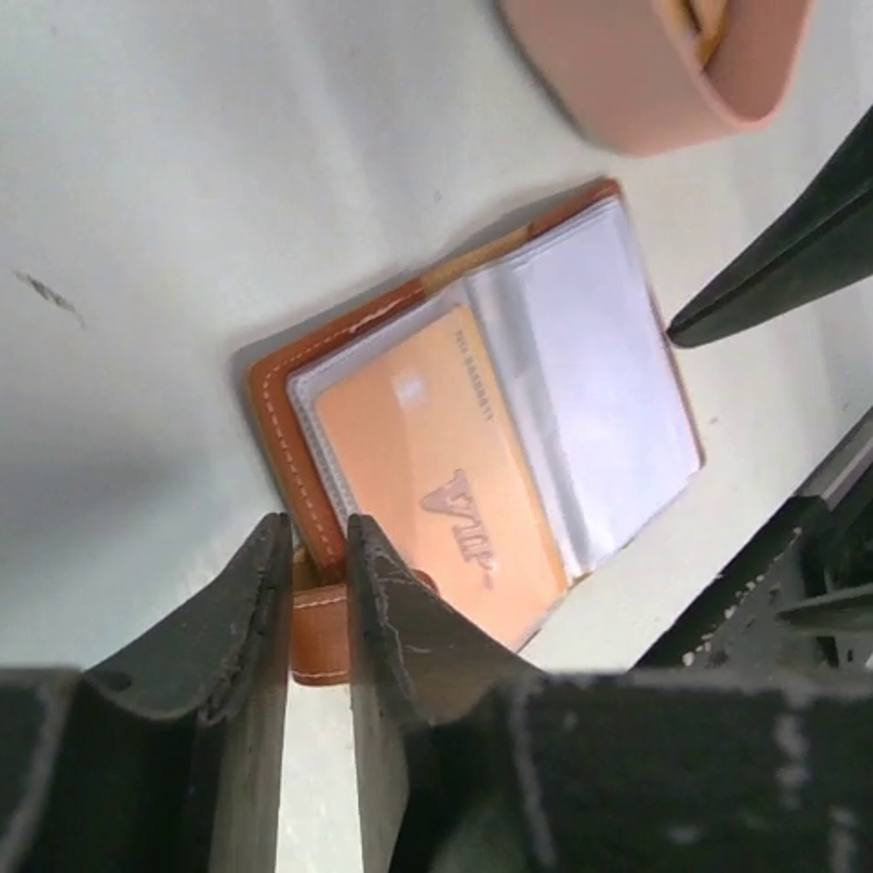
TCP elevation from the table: 2.3 cm
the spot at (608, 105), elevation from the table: 1.8 cm
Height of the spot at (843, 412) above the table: 0.0 cm
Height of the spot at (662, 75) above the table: 3.6 cm
